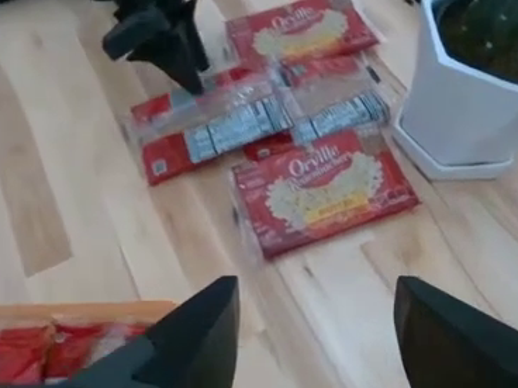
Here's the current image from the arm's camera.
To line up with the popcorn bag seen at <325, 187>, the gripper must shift right.
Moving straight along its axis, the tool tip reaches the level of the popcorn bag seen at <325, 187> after 0.326 m.
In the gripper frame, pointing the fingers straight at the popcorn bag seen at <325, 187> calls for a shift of 0.035 m to the right and 0.069 m down.
